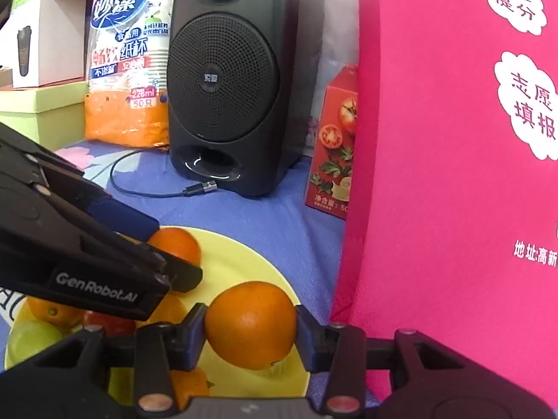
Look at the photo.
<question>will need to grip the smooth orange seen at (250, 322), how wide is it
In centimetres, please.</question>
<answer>3.6 cm</answer>
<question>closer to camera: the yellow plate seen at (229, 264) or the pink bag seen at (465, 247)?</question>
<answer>The pink bag</answer>
